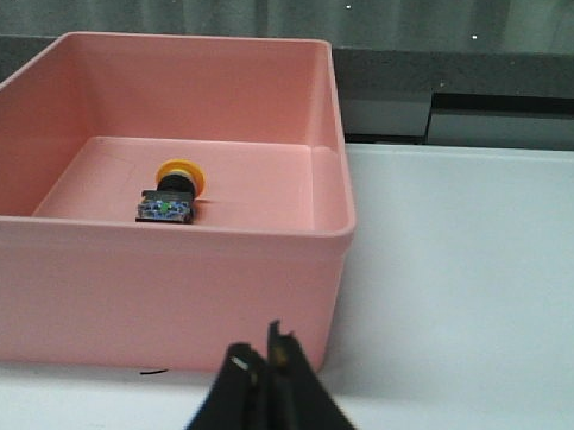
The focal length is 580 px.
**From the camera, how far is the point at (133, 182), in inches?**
19.6 in

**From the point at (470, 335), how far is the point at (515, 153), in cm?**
27.8 cm

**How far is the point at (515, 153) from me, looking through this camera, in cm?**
58.3 cm

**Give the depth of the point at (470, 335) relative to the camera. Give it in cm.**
36.3 cm

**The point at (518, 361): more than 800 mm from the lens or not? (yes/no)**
no

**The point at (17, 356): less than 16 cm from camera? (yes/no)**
no

